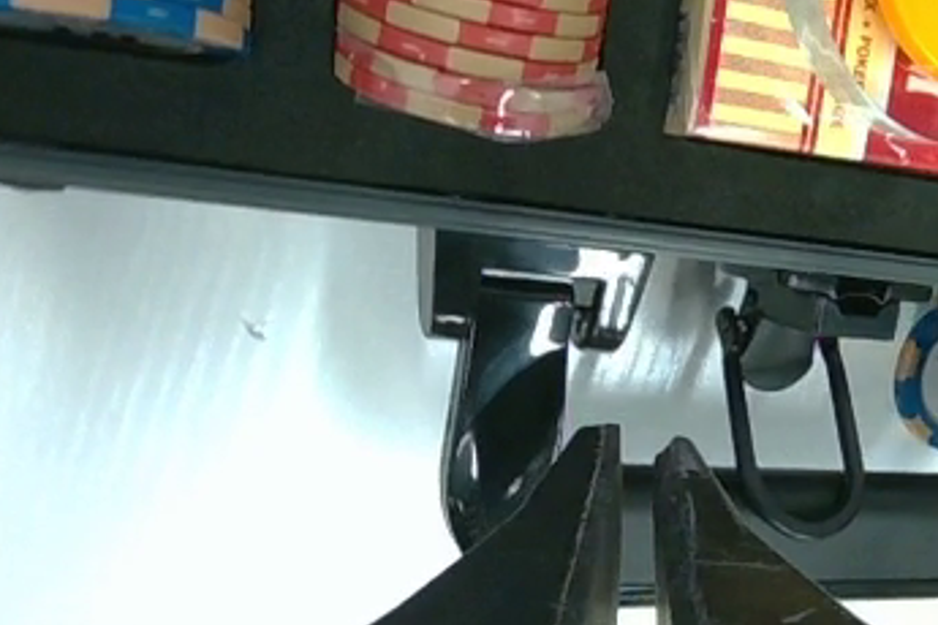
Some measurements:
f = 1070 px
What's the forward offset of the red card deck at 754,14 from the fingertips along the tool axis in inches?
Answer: about 1.9in
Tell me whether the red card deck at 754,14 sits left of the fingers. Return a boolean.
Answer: false
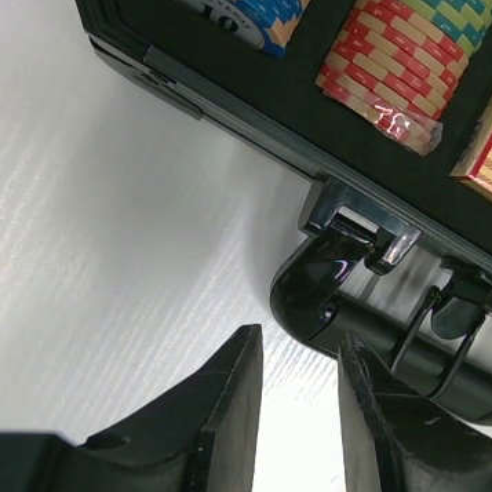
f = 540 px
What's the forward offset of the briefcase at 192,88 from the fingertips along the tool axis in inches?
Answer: about 2.1in
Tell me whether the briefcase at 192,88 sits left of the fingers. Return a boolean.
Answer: true
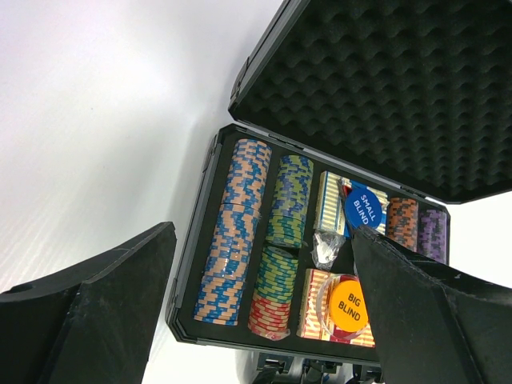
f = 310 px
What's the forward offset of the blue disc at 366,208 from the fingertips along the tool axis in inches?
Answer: about 4.9in
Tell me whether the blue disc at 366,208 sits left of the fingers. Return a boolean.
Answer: false
